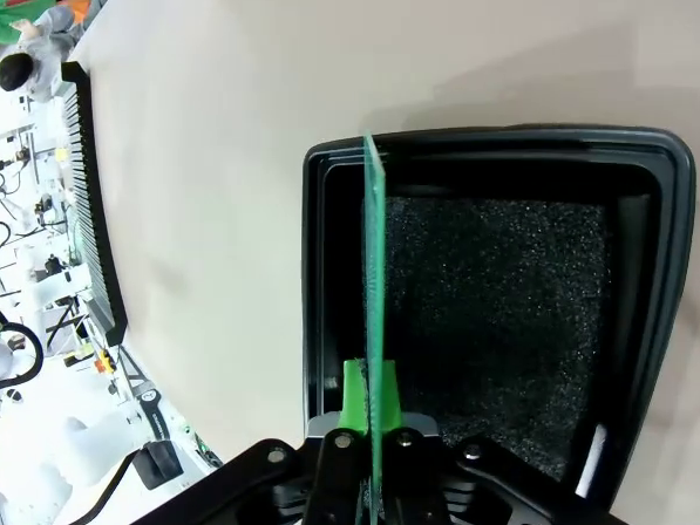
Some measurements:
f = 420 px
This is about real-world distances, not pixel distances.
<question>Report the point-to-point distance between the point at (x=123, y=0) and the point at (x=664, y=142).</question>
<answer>20.5 inches</answer>
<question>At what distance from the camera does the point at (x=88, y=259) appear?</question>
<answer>28.0 inches</answer>
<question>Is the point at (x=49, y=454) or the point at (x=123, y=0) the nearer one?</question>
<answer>the point at (x=123, y=0)</answer>
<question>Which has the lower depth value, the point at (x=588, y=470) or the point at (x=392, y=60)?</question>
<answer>the point at (x=588, y=470)</answer>
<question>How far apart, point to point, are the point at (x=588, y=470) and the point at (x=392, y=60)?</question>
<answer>6.9 inches</answer>
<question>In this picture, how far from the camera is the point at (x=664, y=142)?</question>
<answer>3.0 inches</answer>
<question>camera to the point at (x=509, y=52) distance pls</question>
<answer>4.9 inches</answer>
